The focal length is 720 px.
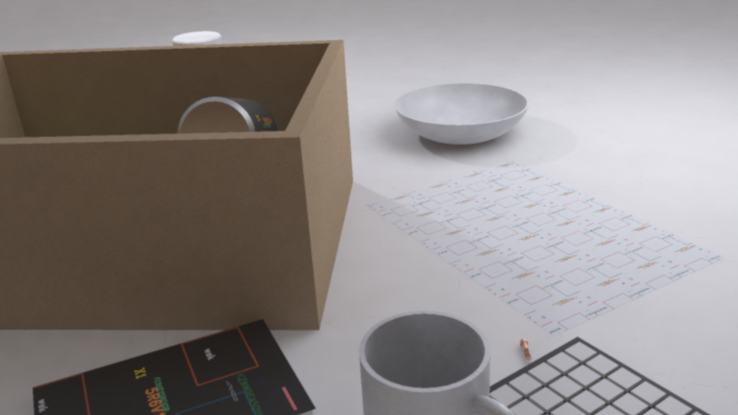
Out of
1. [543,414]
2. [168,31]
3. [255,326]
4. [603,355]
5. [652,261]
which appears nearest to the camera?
[543,414]

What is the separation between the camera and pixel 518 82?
3.899 ft

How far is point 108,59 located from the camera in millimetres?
805

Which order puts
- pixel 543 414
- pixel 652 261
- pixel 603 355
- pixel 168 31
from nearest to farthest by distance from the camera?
pixel 543 414
pixel 603 355
pixel 652 261
pixel 168 31

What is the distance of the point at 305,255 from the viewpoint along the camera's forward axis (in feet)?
1.851

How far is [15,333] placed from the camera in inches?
24.18

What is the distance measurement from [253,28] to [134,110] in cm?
90.1

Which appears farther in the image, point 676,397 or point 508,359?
point 508,359

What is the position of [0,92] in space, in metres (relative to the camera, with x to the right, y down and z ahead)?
(-0.414, -0.129, 0.807)

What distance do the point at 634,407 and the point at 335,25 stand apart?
4.385 ft

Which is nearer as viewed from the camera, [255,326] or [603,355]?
[603,355]

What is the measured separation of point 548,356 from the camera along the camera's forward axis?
0.528 m

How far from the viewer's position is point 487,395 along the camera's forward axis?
39.8cm

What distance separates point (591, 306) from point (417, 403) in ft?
0.926

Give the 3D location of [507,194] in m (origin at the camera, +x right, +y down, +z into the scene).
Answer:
(0.155, -0.014, 0.807)

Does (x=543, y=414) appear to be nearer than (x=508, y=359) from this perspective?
Yes

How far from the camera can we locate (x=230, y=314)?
59.5 centimetres

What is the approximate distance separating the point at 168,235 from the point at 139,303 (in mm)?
73

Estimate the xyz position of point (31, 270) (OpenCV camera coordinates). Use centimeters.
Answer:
(-27.7, 5.2, 59.0)

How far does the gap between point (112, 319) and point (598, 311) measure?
0.407 metres

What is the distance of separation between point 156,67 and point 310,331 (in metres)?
0.384

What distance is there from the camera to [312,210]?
1.871 ft

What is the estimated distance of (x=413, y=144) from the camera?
96.0 centimetres
